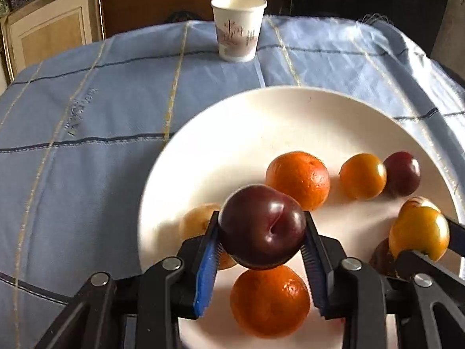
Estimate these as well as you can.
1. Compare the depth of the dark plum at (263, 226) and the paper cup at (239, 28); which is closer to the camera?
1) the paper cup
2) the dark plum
2)
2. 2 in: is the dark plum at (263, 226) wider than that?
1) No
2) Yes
1)
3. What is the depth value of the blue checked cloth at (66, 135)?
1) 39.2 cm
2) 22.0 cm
2)
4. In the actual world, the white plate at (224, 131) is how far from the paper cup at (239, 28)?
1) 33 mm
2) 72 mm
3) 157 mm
3)
